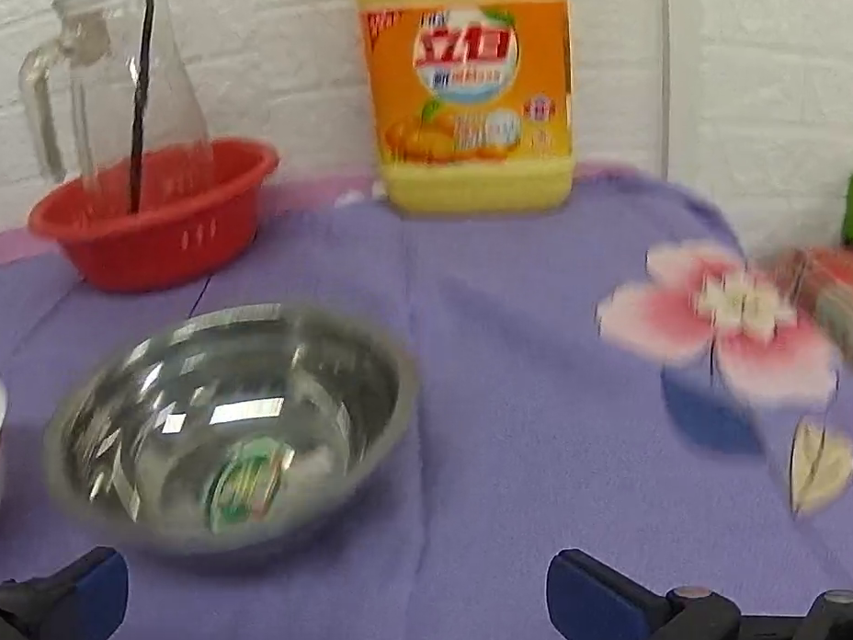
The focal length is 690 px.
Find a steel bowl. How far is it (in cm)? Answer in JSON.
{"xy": [236, 428], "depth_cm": 28.3}
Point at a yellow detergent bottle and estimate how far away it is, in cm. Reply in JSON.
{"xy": [466, 38], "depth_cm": 40.4}
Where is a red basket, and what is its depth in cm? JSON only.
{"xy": [180, 241], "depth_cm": 42.4}
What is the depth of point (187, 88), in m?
0.413
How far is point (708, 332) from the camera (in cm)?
31.6
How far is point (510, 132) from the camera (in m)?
0.438
